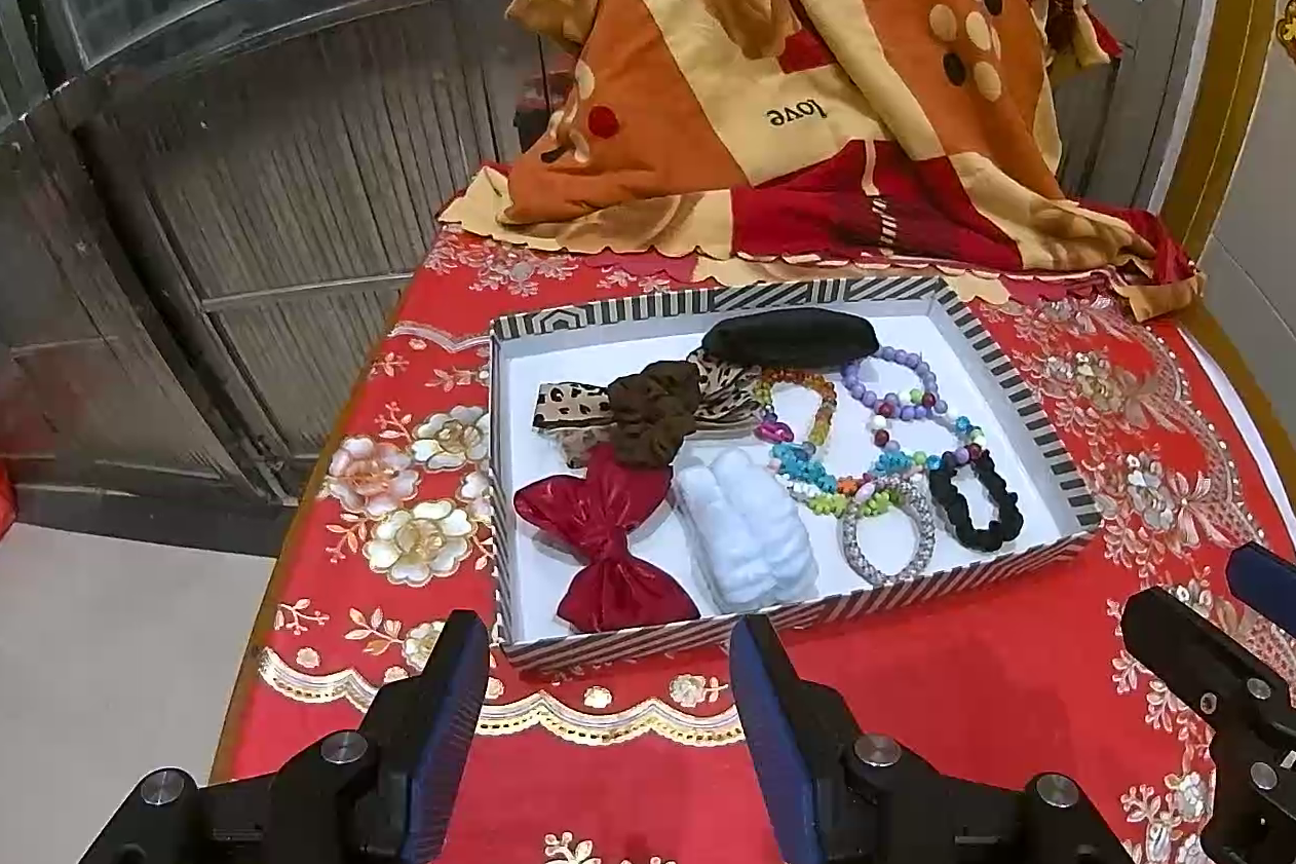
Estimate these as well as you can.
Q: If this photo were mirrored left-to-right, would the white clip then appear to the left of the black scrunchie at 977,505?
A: No
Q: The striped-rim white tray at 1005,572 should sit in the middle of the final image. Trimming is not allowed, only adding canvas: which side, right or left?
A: Right
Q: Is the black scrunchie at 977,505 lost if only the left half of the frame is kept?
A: Yes
